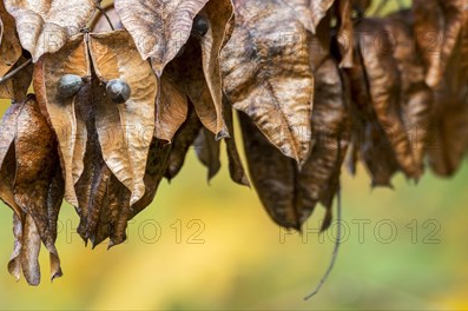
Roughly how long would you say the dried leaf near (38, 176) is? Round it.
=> 5 cm
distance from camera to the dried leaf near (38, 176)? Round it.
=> 35 cm
